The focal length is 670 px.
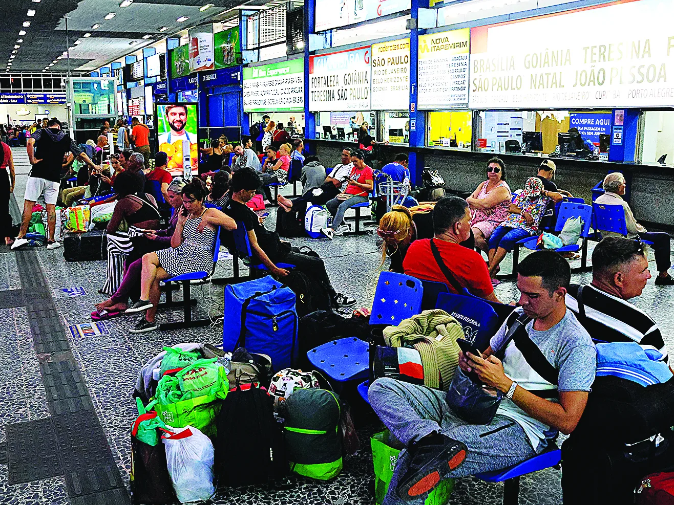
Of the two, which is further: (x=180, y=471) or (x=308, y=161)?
(x=308, y=161)

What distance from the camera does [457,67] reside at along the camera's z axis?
13.0m

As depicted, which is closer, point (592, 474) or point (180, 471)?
point (592, 474)

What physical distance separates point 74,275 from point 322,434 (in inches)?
202

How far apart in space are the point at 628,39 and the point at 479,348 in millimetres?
8334

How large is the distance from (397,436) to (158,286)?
10.7 feet

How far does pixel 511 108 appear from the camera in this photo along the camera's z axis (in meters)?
12.0

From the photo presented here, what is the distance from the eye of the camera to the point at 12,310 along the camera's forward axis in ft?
19.3

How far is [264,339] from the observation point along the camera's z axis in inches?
155

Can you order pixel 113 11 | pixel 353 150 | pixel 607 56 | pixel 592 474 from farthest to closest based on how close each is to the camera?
1. pixel 113 11
2. pixel 353 150
3. pixel 607 56
4. pixel 592 474

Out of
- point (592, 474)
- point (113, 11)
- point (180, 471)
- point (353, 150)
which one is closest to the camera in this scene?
point (592, 474)

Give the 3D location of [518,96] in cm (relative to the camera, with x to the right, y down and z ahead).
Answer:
(320, -274, 1181)

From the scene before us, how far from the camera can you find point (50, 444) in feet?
11.2

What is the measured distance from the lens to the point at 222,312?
580cm

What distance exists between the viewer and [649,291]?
6.41m

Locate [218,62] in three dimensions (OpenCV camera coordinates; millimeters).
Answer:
(-4577, -7363, 25795)

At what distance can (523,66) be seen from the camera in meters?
11.6

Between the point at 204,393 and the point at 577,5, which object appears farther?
the point at 577,5

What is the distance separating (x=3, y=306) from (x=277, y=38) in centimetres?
1623

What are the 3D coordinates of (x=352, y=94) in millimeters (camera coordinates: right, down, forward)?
(373, -3923, 16548)

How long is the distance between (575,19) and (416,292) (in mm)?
8639

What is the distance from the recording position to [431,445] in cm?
240

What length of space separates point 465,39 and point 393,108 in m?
2.71
